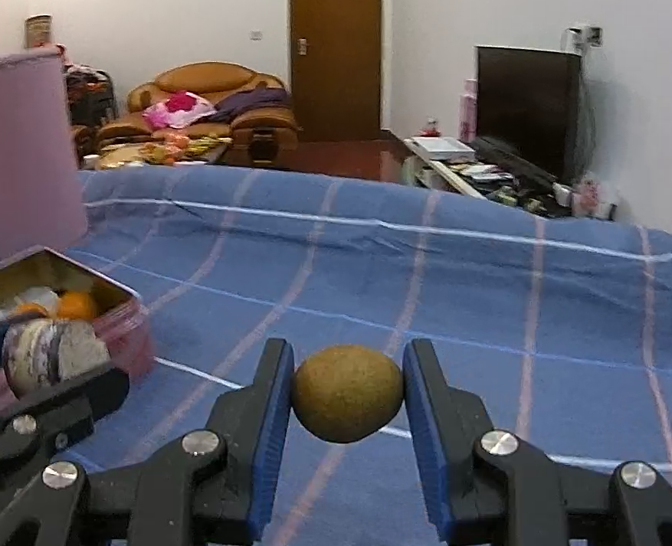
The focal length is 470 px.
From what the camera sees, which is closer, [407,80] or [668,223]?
[668,223]

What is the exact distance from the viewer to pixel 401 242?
0.365 m

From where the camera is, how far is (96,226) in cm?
49.1

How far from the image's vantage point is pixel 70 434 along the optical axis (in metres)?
0.118

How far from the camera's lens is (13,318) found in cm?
15.0

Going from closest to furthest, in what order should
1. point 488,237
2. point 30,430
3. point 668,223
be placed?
point 30,430 < point 488,237 < point 668,223

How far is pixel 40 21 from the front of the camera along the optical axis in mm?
3376

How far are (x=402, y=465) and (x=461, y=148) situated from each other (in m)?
2.081

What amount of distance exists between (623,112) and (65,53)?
4545 millimetres

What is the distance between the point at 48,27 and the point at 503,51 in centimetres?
415.2

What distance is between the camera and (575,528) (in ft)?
0.216

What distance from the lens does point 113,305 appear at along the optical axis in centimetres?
29.6

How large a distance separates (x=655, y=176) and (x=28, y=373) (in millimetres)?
1486

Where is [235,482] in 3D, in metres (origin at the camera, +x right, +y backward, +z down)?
(-0.017, -0.074, 0.036)

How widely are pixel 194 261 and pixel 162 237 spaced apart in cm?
6.3

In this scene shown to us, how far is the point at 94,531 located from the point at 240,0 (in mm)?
4509

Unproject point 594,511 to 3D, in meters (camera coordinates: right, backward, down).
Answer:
(0.043, -0.064, 0.042)

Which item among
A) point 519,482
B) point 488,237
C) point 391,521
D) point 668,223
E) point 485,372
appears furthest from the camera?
point 668,223

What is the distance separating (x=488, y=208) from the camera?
36.0 cm

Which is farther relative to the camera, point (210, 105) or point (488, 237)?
point (210, 105)

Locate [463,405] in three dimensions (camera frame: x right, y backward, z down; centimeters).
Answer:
(2.7, -9.4, 2.8)

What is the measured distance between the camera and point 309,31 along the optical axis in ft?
12.989
